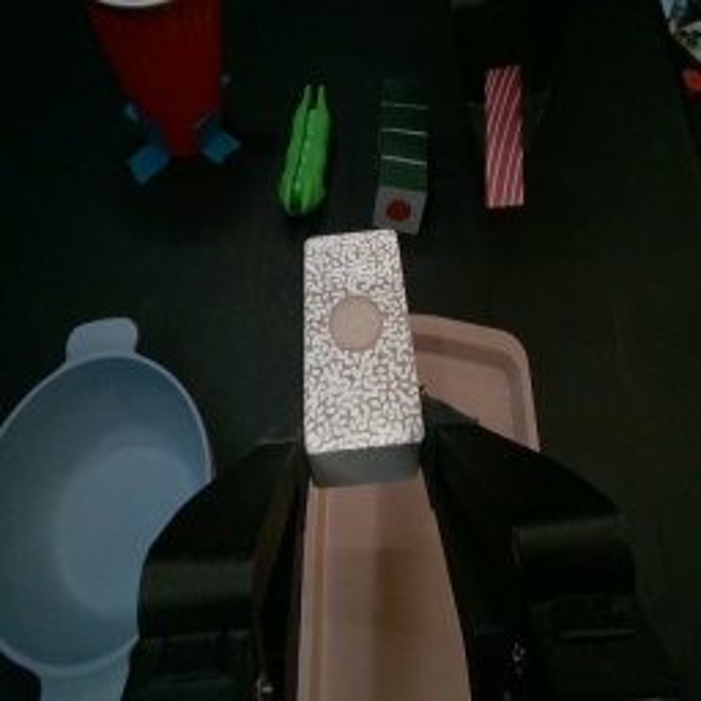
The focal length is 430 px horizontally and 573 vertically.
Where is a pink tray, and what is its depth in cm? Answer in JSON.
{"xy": [395, 581], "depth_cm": 26.5}
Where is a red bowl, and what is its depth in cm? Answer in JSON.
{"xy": [165, 56], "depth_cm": 28.1}
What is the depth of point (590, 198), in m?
0.369
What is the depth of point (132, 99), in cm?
31.4
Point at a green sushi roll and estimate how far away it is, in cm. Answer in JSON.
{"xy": [308, 143], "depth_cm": 33.5}
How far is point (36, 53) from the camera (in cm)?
38.9
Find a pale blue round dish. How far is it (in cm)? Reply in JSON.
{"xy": [97, 507], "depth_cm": 26.4}
